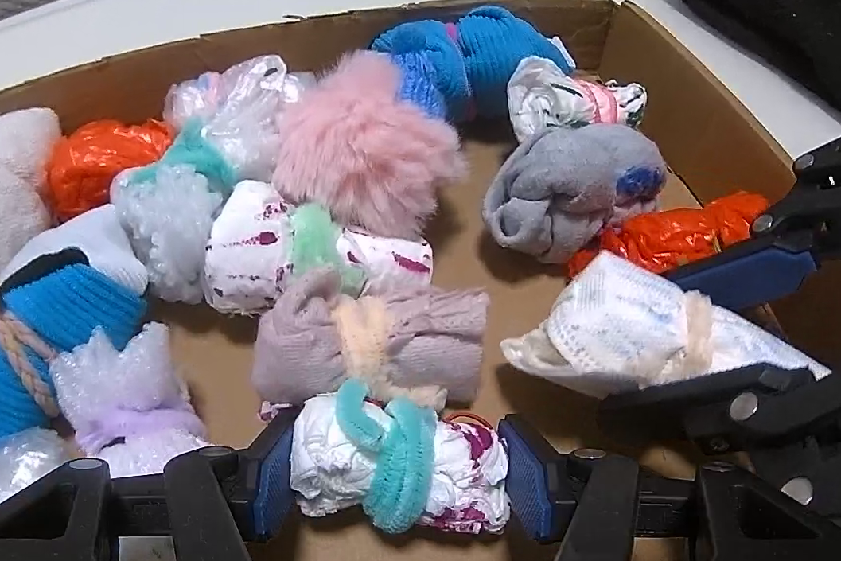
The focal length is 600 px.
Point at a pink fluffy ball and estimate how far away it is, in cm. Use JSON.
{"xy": [361, 152], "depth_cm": 16.9}
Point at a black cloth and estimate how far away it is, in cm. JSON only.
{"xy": [821, 12], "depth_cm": 28.9}
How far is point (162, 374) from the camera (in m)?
0.139
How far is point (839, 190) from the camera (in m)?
0.126
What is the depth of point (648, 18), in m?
0.237
